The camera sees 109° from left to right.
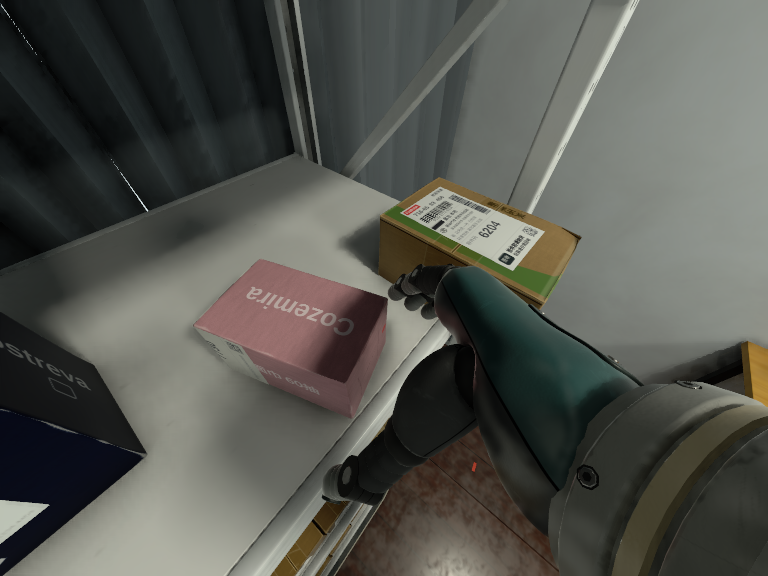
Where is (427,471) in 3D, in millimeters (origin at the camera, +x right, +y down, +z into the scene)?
(215, 907, 1354)

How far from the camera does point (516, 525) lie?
1.23m

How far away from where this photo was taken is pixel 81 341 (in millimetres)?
294

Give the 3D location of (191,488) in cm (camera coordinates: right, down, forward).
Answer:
(-15.0, 15.7, 21.4)

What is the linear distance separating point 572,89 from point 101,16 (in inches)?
23.70

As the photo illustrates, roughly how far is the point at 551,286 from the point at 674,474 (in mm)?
220

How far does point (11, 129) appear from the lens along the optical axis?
358 millimetres

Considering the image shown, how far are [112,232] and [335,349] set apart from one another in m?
0.45

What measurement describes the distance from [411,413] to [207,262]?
1.259 feet

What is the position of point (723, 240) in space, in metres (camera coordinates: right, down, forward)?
(1.129, -0.158, 0.912)

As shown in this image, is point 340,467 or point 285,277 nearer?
point 340,467

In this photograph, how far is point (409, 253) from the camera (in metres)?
0.30

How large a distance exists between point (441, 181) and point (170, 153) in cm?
50.0

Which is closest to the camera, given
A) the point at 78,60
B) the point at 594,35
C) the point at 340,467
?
the point at 340,467

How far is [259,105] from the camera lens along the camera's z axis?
0.58 m

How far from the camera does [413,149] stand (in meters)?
1.04

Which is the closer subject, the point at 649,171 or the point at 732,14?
the point at 732,14

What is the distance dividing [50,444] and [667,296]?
1641 millimetres

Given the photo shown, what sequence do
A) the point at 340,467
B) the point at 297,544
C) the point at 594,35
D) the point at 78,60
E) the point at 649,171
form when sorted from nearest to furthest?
1. the point at 340,467
2. the point at 594,35
3. the point at 78,60
4. the point at 297,544
5. the point at 649,171

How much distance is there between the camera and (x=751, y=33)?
673mm

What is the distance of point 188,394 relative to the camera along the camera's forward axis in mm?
261

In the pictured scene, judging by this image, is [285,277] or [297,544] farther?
[297,544]

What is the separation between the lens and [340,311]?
23.3cm
